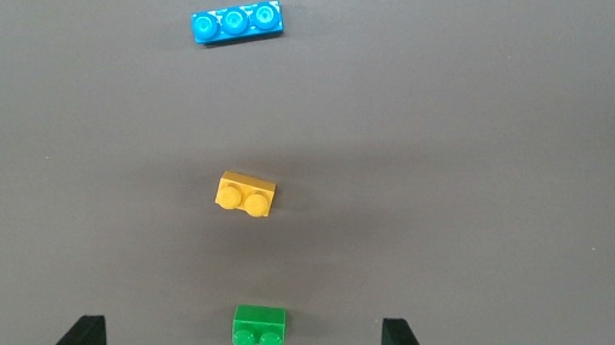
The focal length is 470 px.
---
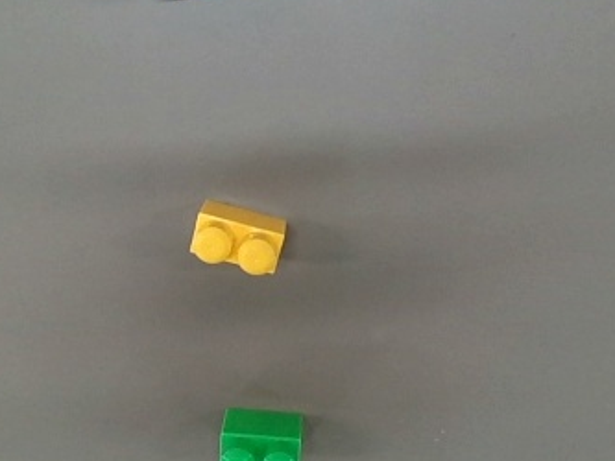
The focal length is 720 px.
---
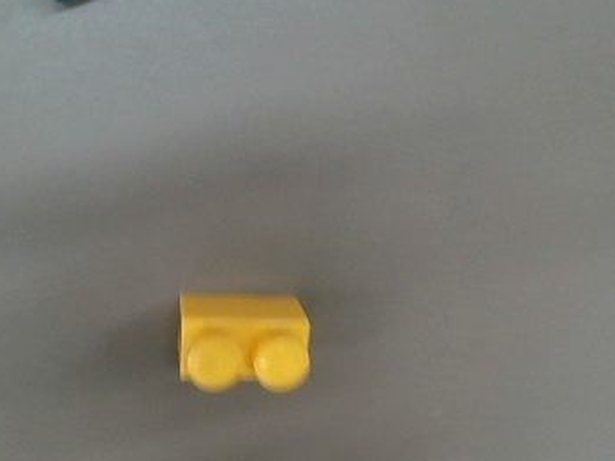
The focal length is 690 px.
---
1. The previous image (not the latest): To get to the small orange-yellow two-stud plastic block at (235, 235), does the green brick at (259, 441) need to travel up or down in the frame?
Up.
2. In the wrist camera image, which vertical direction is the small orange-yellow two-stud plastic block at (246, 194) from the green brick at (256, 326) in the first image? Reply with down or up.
Up.
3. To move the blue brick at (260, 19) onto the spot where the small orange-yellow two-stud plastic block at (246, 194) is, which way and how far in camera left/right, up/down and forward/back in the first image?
18 mm to the left, 182 mm down and 47 mm forward.
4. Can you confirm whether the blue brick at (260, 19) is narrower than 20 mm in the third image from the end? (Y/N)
N.
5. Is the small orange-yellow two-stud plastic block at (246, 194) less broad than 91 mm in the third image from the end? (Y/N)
Y.
